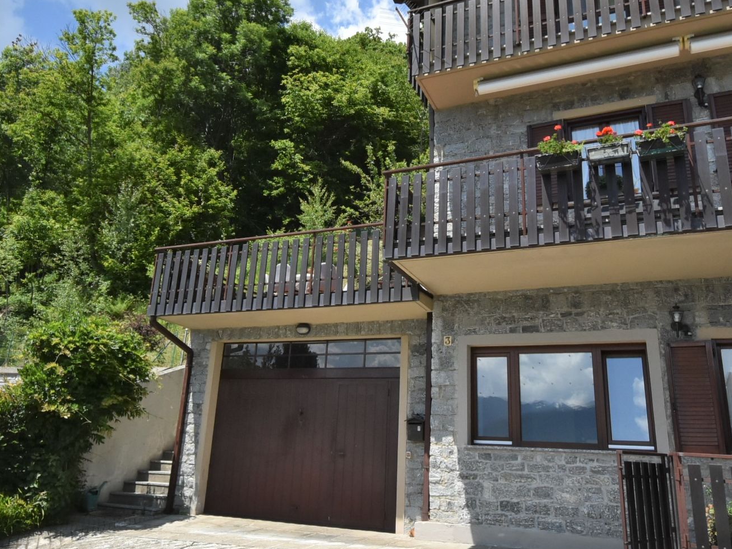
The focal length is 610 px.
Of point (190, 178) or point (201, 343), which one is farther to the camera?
point (190, 178)

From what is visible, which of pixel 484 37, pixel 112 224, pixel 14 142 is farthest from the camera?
pixel 14 142

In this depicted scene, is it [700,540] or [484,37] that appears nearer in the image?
[700,540]

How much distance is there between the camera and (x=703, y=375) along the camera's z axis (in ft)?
22.5

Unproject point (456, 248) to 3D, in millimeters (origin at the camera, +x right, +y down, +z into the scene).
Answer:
(1058, -313, 7039)

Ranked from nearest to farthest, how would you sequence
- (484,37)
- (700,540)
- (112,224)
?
(700,540)
(484,37)
(112,224)

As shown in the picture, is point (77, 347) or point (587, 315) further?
point (77, 347)

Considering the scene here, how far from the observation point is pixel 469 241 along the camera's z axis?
698cm

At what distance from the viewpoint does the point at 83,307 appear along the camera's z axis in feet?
50.4

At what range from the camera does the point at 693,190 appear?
6.03 meters

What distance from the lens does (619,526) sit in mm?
7055

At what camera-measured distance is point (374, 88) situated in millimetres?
20163

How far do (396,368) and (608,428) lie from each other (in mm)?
3358

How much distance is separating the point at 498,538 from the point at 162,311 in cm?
627

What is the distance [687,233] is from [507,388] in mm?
3174

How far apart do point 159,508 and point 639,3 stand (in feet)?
34.6

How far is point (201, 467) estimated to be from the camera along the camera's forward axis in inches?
421

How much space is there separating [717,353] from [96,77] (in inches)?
823

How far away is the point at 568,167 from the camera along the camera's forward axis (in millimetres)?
6693

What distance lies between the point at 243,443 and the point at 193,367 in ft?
5.27

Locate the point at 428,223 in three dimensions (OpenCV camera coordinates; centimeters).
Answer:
(75, -62, 720)

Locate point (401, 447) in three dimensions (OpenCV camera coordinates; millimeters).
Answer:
(541, 2488, 9182)

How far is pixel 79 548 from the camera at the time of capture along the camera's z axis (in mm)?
7913
